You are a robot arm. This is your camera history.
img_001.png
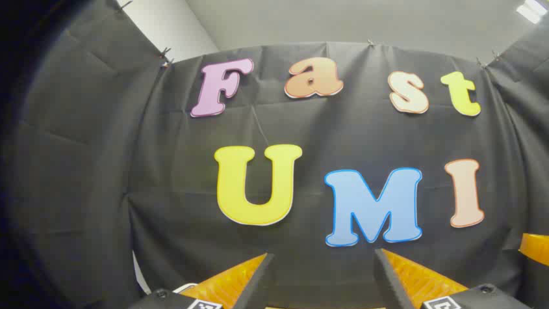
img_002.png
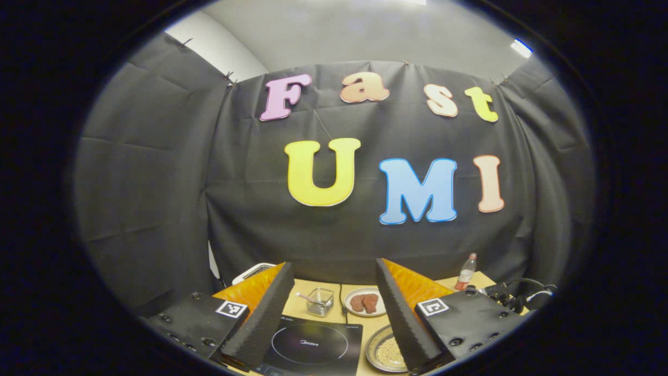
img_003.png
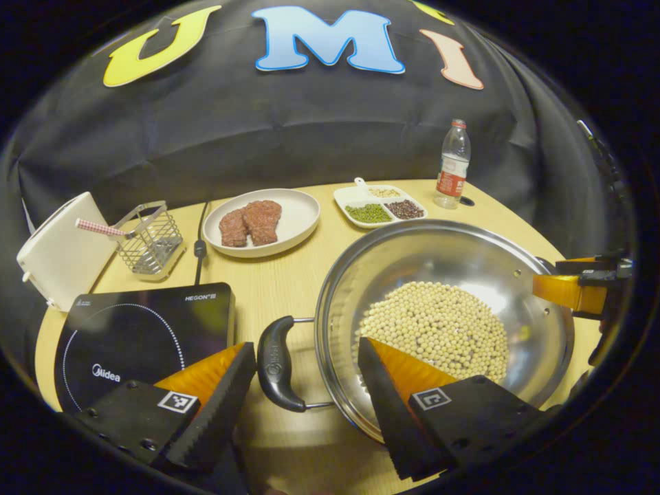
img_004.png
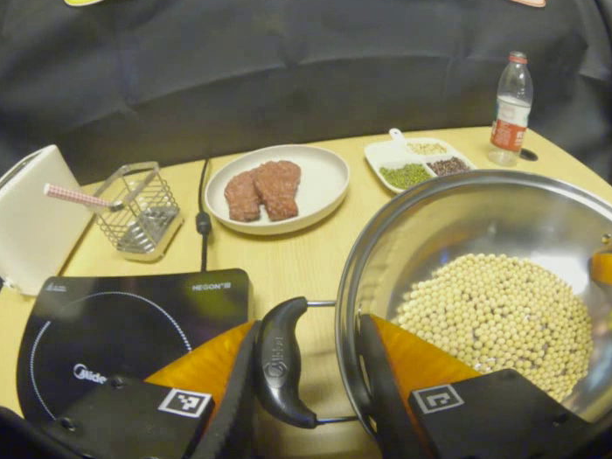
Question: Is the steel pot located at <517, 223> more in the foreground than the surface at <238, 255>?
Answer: yes

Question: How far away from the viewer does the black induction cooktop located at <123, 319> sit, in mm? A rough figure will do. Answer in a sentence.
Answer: The camera is separated from the black induction cooktop located at <123, 319> by 208 mm.

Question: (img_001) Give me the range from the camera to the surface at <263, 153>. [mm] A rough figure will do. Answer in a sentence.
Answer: The surface at <263, 153> appears at a camera distance of 839 mm.

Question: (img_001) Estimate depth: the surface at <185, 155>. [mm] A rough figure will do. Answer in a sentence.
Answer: The surface at <185, 155> lies at roughly 897 mm from the camera.

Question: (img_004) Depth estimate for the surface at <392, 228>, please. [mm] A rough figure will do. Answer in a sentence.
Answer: The surface at <392, 228> has a depth from the camera of 190 mm.

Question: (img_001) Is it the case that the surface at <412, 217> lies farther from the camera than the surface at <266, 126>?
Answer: no

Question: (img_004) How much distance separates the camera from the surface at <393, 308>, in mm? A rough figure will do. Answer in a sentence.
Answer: The z-distance from the camera to the surface at <393, 308> is 201 mm.

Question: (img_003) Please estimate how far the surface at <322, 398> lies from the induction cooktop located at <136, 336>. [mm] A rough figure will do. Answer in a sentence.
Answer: Measured in 3D, the distance from the surface at <322, 398> to the induction cooktop located at <136, 336> is 198 mm.

